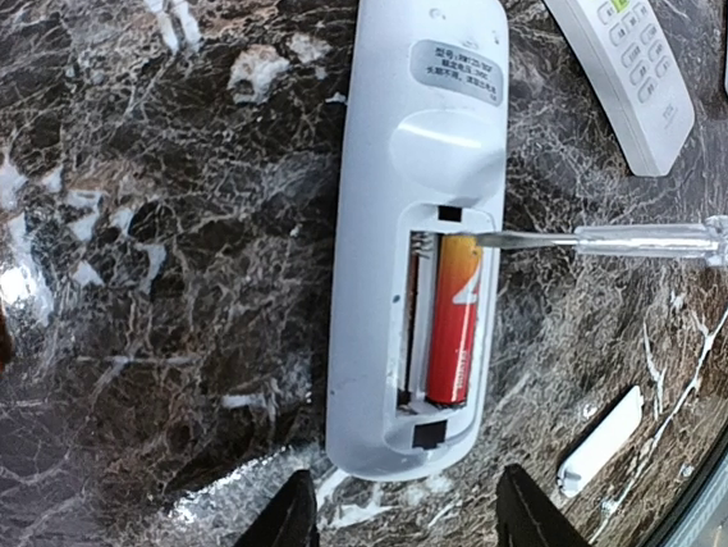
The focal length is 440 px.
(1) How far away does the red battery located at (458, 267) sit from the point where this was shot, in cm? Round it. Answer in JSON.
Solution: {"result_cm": 10}
